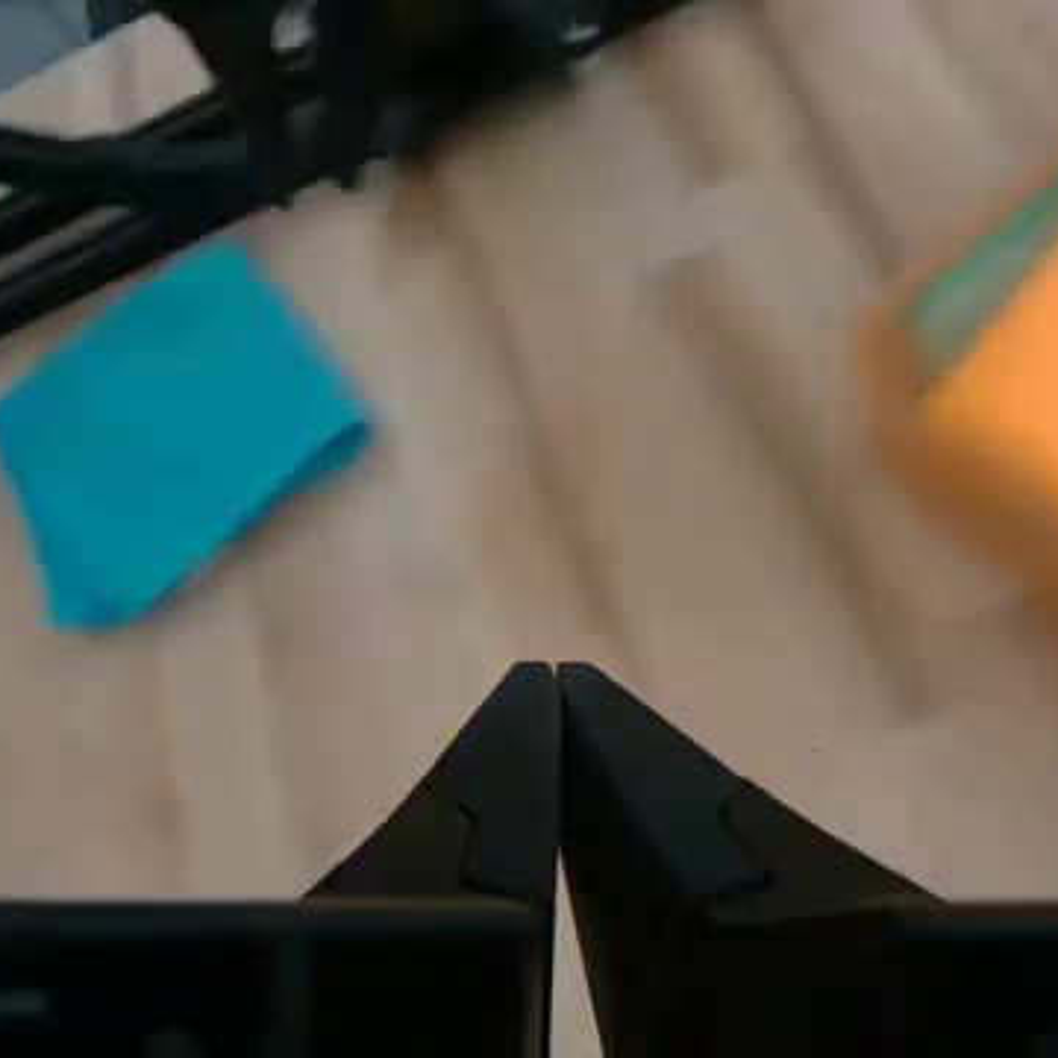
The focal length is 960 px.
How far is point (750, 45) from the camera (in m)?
0.416
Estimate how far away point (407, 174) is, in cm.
45.1
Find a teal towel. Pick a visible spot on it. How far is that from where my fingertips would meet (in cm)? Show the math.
Where the fingertips would meet: pixel (571, 696), depth ≈ 10.9 cm
Teal towel: pixel (177, 427), depth ≈ 41.3 cm
Forward = object depth − fingertip depth = 41.3 − 10.9 = 30.4 cm
Right of the fingertips ≈ -14.0 cm
Down from the fingertips ≈ -6.4 cm
Straight-line distance = √(forward² + right² + down²) = √(30.4² + (-14.0)² + (-6.4)²) = 34.1 cm
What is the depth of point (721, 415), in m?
0.360
